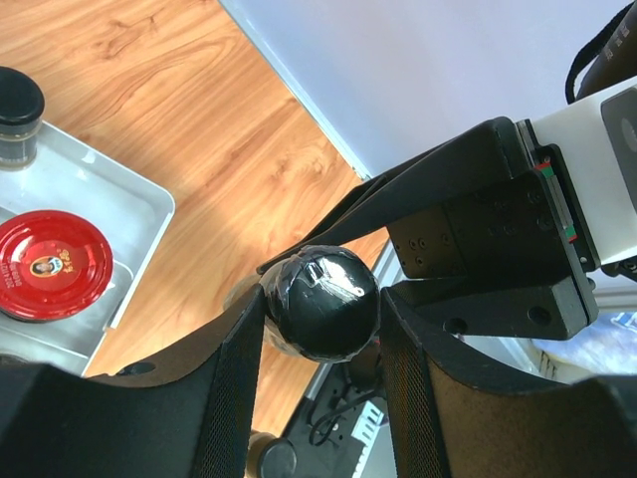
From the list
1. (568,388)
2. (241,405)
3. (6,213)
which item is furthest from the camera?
(6,213)

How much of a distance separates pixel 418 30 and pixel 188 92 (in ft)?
0.969

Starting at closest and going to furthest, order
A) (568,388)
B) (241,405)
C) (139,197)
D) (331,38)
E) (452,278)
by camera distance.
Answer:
(568,388) < (241,405) < (452,278) < (139,197) < (331,38)

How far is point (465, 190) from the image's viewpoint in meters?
0.142

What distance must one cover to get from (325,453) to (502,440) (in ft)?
1.596

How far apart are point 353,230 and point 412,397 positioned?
9.0cm

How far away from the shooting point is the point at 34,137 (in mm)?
303

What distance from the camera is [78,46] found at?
0.388 metres

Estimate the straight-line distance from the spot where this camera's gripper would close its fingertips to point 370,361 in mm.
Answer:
356

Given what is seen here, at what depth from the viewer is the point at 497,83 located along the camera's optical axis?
49.0 cm

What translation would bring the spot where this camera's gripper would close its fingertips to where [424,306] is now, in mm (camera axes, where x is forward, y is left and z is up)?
(16, -43, -7)

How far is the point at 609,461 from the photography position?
34 millimetres

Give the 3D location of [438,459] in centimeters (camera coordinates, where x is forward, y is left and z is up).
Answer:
(7.0, -2.1, -4.0)

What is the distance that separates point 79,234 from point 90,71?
0.802 ft

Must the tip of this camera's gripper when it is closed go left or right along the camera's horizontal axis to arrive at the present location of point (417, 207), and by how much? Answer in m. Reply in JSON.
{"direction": "right", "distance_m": 0.038}

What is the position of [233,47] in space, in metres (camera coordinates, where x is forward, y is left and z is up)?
(0.508, 0.121, 0.257)

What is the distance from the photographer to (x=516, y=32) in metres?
0.440

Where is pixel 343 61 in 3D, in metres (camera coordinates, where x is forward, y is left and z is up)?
(0.565, -0.027, 0.264)

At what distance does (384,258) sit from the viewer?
0.616 m

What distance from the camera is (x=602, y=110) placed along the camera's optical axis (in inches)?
4.77

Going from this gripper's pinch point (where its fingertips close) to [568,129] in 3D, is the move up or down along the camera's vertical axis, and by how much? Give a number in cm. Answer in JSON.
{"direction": "up", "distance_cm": 5.9}

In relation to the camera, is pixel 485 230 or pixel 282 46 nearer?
pixel 485 230

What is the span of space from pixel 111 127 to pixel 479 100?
0.447 meters

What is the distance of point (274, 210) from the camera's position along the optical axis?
50.3 cm

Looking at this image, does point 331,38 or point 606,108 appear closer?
point 606,108

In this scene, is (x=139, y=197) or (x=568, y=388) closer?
(x=568, y=388)

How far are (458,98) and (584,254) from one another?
444 millimetres
